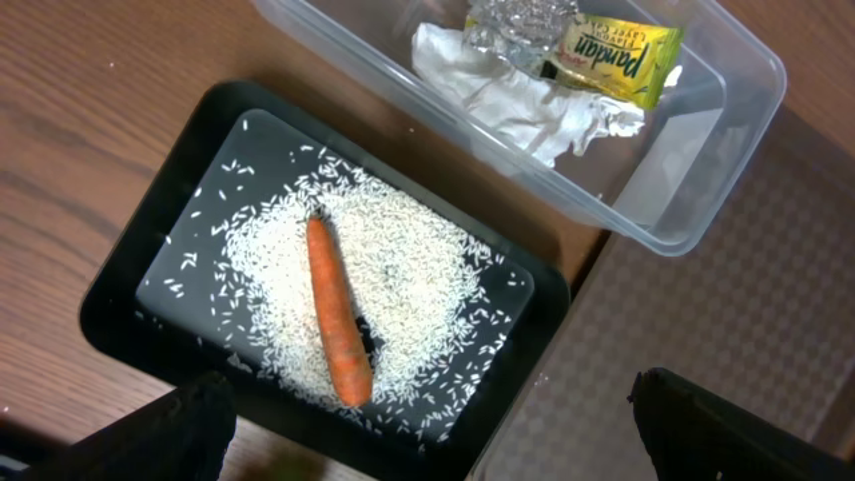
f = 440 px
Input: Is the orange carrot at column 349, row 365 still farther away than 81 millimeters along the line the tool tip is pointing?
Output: Yes.
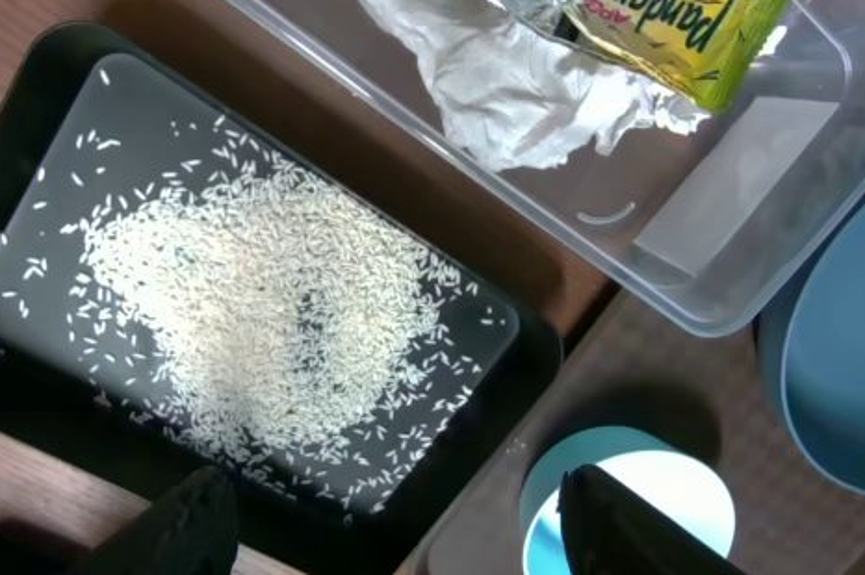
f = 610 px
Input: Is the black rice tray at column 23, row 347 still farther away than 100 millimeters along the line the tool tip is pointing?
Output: Yes.
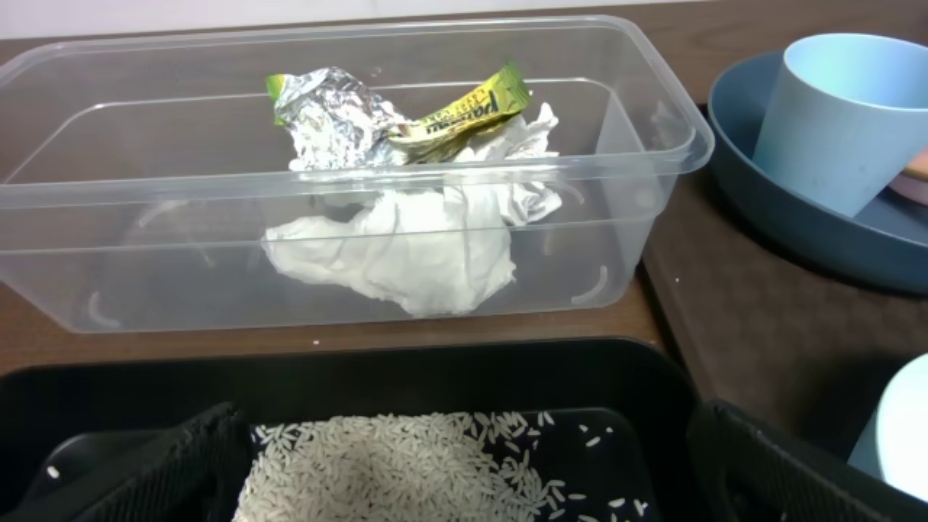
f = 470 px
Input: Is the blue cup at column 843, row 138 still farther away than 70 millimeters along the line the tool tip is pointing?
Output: Yes.
